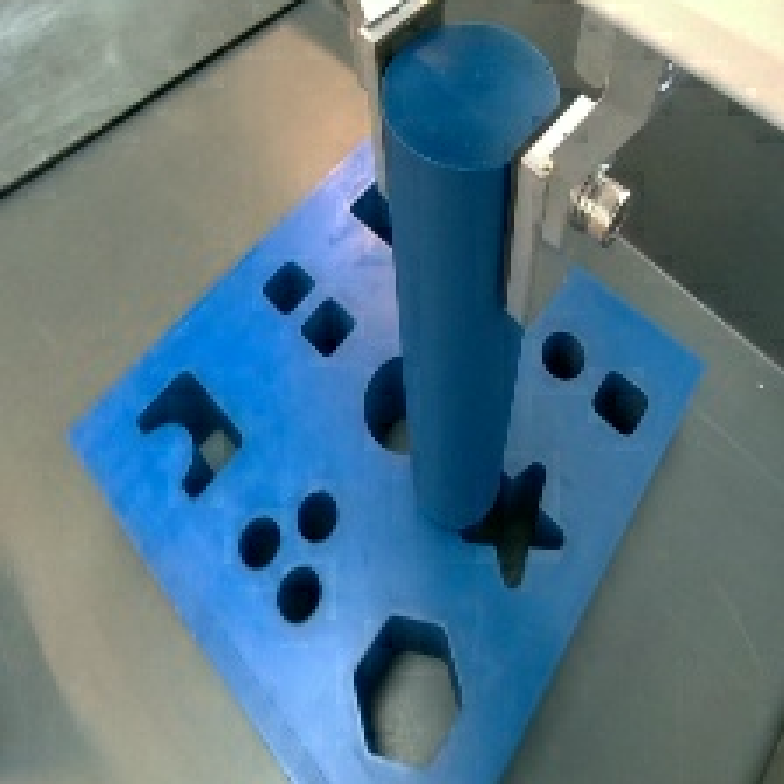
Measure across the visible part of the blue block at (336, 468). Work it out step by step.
Physical span ≈ 23.4 cm
Endpoints: (146, 358), (582, 610)
Span in the image = √((582 - 146)² + (610 - 358)²) = 504 px
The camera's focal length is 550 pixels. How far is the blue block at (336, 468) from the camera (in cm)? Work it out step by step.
Distance = focal length × physical span / span in the image = 550 × 23.4 / 504 = 25.5 cm
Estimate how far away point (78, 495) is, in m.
0.31
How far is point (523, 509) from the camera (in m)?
0.28
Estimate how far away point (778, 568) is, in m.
0.28
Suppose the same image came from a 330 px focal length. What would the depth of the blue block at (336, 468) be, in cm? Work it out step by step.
Distance = focal length × physical span / span in the image = 330 × 23.4 / 504 = 15.3 cm
